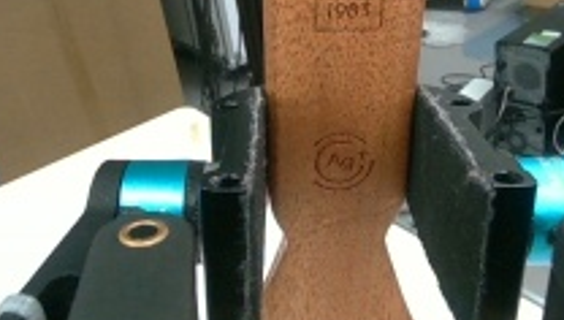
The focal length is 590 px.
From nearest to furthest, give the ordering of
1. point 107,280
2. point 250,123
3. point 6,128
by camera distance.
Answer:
point 107,280, point 250,123, point 6,128

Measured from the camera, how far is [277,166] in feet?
0.319

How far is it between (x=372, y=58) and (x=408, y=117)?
0.012 metres

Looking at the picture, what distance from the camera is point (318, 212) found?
10.0 cm

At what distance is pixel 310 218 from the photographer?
0.331 feet

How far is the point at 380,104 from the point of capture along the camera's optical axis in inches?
3.67

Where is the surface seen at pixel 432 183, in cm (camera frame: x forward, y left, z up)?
(8.9, -2.3, -0.3)

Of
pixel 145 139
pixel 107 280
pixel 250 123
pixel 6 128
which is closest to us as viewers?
pixel 107 280

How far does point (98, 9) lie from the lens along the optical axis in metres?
2.008

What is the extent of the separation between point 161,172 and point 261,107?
2.0 cm

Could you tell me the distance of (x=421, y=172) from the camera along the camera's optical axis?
3.70 inches

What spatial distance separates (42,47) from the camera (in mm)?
1962

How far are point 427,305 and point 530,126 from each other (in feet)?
4.518

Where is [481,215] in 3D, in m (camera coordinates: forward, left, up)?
(0.071, -0.024, -0.007)

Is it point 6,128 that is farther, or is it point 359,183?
point 6,128

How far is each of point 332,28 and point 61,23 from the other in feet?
6.795

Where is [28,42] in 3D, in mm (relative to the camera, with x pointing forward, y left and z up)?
(1938, 848, 395)

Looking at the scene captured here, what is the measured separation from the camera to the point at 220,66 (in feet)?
6.127

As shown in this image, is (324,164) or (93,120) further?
(93,120)

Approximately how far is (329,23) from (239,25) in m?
1.595

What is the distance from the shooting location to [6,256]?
0.656 metres

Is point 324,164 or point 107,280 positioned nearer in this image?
point 107,280

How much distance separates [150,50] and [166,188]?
218.6 centimetres
